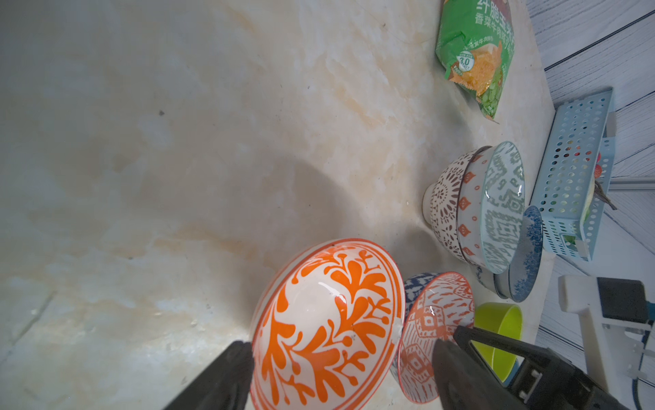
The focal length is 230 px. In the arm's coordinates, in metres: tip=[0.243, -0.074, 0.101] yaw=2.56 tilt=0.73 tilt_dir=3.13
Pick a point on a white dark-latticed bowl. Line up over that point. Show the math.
White dark-latticed bowl: at (444, 209)
Spot straight below the gripper: (260, 277)
Offset right in the image ≈ 0.158 m
Offset up in the image ≈ 0.042 m
Image right, in the arm's axes = (cos(yaw), sin(yaw)) = (cos(2.56), sin(2.56)) = (-0.836, 0.549)
Image up, in the arm's axes = (-sin(yaw), cos(yaw)) = (-0.549, -0.836)
Move = offset right * image right + offset up * image up = 0.158 * (-0.836, 0.549) + 0.042 * (-0.549, -0.836) = (-0.155, 0.052) m
Target = tip + move = (0.243, -0.074) + (-0.155, 0.052) = (0.088, -0.022) m
Length of the move = sqrt((-0.155)^2 + 0.052^2) = 0.163 m
Lined up before the move (within 0.02 m)? 0.163 >= 0.02, so no
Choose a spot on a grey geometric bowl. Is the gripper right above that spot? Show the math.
Grey geometric bowl: at (503, 205)
Spot straight below the gripper: (260, 277)
Offset right in the image ≈ 0.259 m
Offset up in the image ≈ 0.041 m
Image right, in the arm's axes = (cos(yaw), sin(yaw)) = (cos(2.56), sin(2.56)) = (-0.836, 0.549)
Image up, in the arm's axes = (-sin(yaw), cos(yaw)) = (-0.549, -0.836)
Move = offset right * image right + offset up * image up = 0.259 * (-0.836, 0.549) + 0.041 * (-0.549, -0.836) = (-0.239, 0.108) m
Target = tip + move = (0.243, -0.074) + (-0.239, 0.108) = (0.004, 0.034) m
Length of the move = sqrt((-0.239)^2 + 0.108^2) = 0.262 m
Lined up (within 0.02 m)? 0.262 >= 0.02, so no
